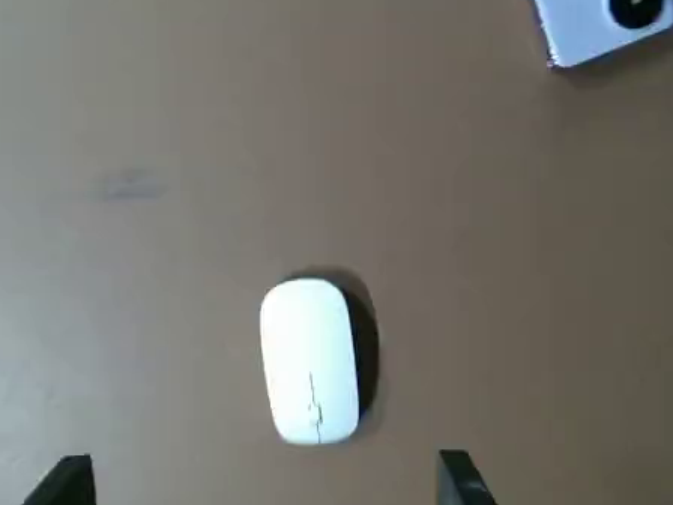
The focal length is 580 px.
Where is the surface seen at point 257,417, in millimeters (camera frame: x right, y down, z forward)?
(-54, 113, 395)

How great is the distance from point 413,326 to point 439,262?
4.6 centimetres

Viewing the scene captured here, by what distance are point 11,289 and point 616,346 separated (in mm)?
403

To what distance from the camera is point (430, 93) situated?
0.36 metres

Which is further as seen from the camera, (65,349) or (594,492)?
(594,492)

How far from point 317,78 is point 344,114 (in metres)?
0.03

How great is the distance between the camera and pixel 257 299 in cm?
38.1

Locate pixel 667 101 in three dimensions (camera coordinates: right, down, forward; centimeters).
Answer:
(20.4, -9.3, 36.8)

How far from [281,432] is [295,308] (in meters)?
0.09

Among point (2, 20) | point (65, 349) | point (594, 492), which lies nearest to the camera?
point (2, 20)

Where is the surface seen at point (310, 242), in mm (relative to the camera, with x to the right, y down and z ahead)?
(-17, -6, 376)

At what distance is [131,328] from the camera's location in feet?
1.25

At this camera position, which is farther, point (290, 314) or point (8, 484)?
point (8, 484)

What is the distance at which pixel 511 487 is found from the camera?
41.0cm

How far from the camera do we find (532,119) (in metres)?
0.37

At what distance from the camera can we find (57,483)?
0.12 meters

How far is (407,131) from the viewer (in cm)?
36.6

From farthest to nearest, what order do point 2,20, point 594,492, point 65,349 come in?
point 594,492, point 65,349, point 2,20

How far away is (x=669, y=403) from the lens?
1.322ft

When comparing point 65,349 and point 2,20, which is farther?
point 65,349

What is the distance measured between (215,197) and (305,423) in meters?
0.16

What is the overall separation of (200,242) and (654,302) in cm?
29.8

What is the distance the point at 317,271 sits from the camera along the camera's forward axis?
38.0cm
